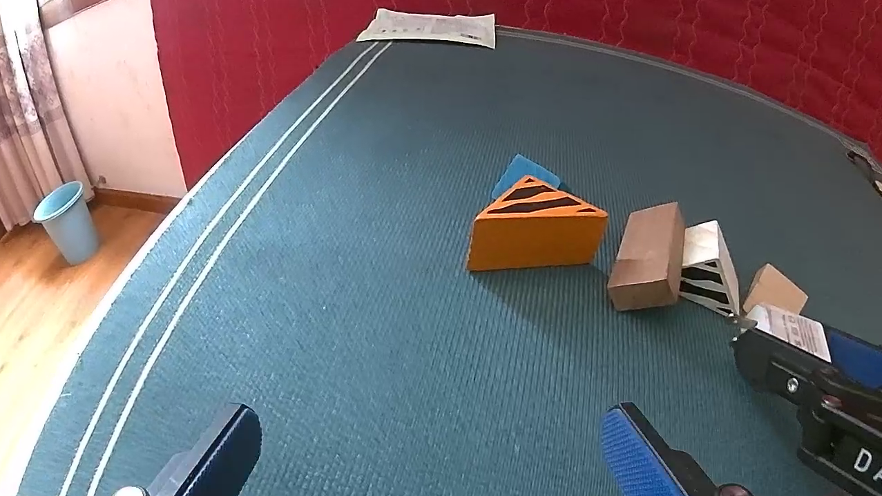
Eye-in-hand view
check: width of the orange wedge near 536,234 < 2.5 centimeters? -> no
Depth reading at the printed paper sheet near 429,27 (centimeters)? -> 40.8 centimeters
What's the as-the-crow-flies distance from the printed paper sheet near 429,27 to the orange wedge near 536,234 (centimeters)? -> 35.8 centimeters
what depth is the charger near 784,327 at
In centimeters, please. -> 13.6 centimeters
